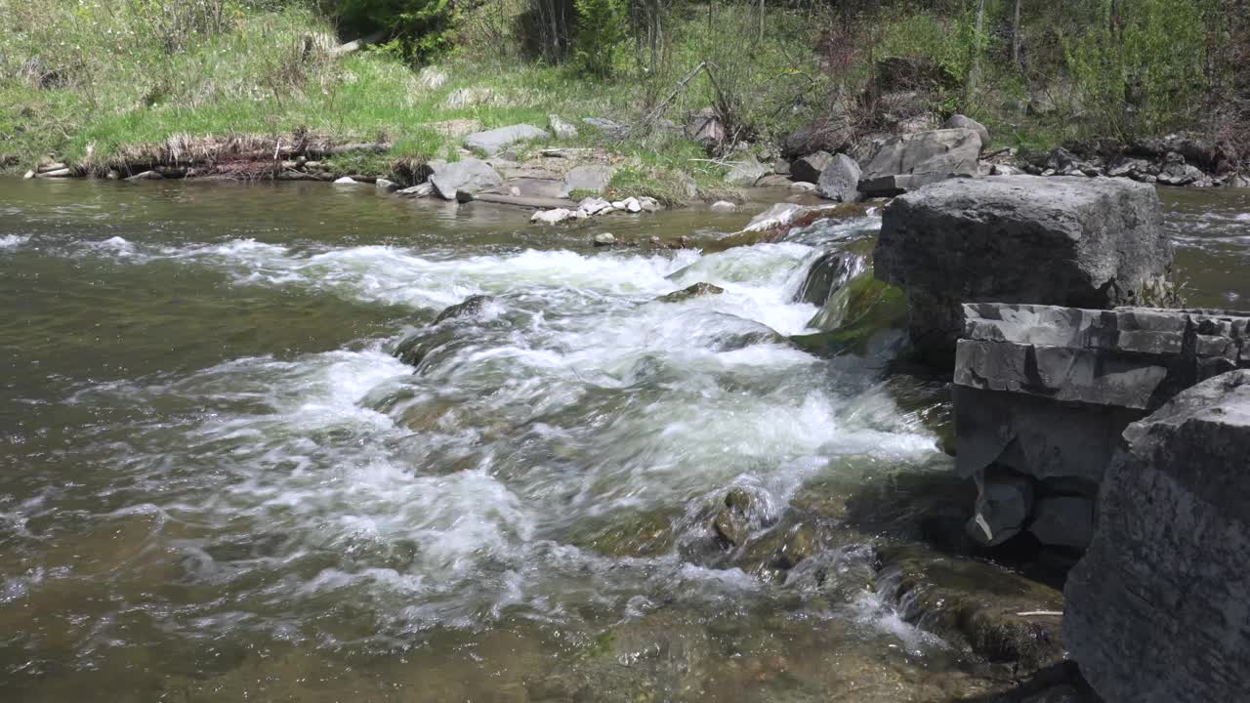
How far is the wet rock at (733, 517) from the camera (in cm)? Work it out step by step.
Edge pixels: (748, 491), (722, 543)
Physical size ≈ 26.4 cm
Size in pixels = √((748 − 722)² + (543 − 491)²) = 58 px
Focal length ≈ 940 px
Distance = focal length × physical size ÷ size in pixels = 940 × 26.4 ÷ 58 = 427.9 cm
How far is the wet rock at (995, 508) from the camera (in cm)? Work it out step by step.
Edge pixels: (1004, 472), (990, 546)
Physical size ≈ 29.5 cm
Size in pixels = √((1004 − 990)² + (546 − 472)²) = 75 px
Distance = focal length × physical size ÷ size in pixels = 940 × 29.5 ÷ 75 = 369.7 cm
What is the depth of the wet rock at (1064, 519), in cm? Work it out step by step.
Edge pixels: (1027, 528), (1093, 528)
Physical size ≈ 25.2 cm
Size in pixels = 1093 − 1027 = 66 px
Distance = focal length × physical size ÷ size in pixels = 940 × 25.2 ÷ 66 = 358.9 cm
